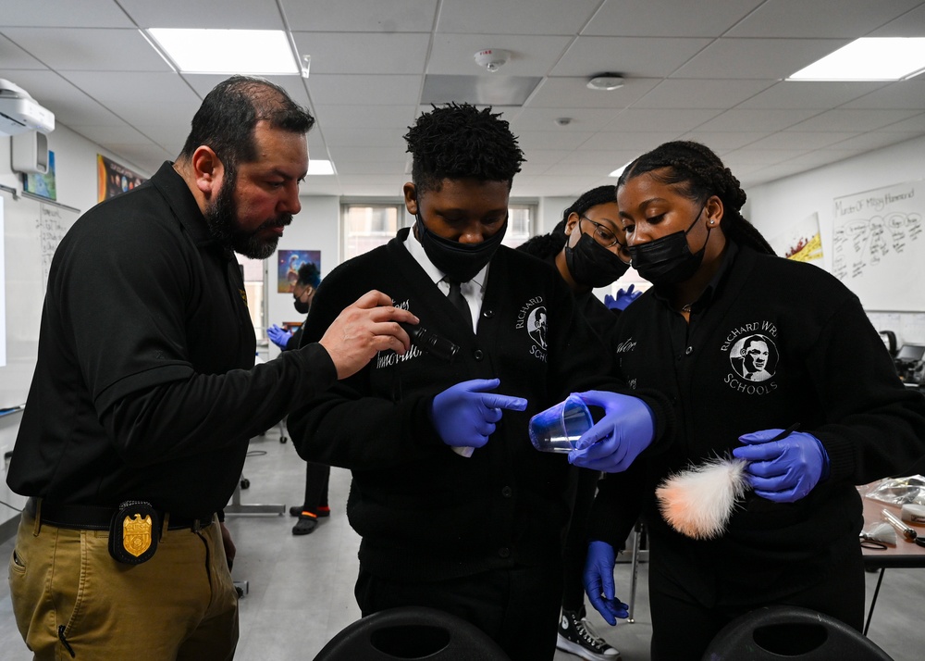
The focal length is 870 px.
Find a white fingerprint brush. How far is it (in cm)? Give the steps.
Pixel: (703, 497)
Edge pixels: (668, 521), (746, 462)
Apparent size = sqrt((746 - 668)^2 + (521 - 462)^2) = 98 px
True size ≈ 13.2 cm
Depth = focal length * true size / apparent size = 870 * 13.2 / 98 = 117.2 cm
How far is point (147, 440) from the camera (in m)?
1.05
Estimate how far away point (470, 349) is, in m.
1.25
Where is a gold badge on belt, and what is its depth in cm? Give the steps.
Pixel: (133, 532)
Edge pixels: (127, 564), (140, 501)
Apparent size = sqrt((140 - 127)^2 + (564 - 501)^2) = 64 px
True size ≈ 8.9 cm
Depth = focal length * true size / apparent size = 870 * 8.9 / 64 = 121.0 cm
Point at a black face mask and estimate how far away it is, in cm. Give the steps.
Pixel: (458, 252)
Edge pixels: (421, 244), (493, 255)
Apparent size = sqrt((493 - 421)^2 + (255 - 244)^2) = 73 px
True size ≈ 10.6 cm
Depth = focal length * true size / apparent size = 870 * 10.6 / 73 = 126.3 cm
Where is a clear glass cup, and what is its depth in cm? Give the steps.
Pixel: (560, 425)
Edge pixels: (533, 444), (586, 407)
Apparent size = sqrt((586 - 533)^2 + (444 - 407)^2) = 65 px
True size ≈ 8.9 cm
Depth = focal length * true size / apparent size = 870 * 8.9 / 65 = 119.1 cm
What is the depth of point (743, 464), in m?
1.18
